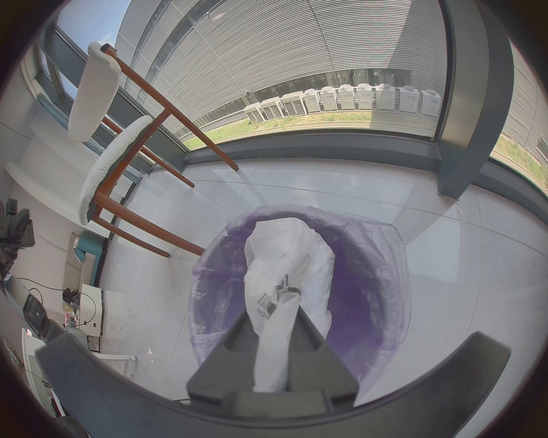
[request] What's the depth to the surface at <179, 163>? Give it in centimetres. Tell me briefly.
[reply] The camera sees the surface at <179, 163> at a depth of 94.8 cm.
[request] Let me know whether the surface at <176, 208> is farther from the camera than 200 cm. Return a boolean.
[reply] false
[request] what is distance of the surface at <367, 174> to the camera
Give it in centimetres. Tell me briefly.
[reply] The estimated depth of the surface at <367, 174> from the camera is 37.6 cm.
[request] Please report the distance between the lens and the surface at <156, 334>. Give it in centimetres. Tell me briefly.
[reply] The surface at <156, 334> lies at roughly 46.6 cm from the camera.
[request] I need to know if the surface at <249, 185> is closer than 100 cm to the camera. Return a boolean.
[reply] true
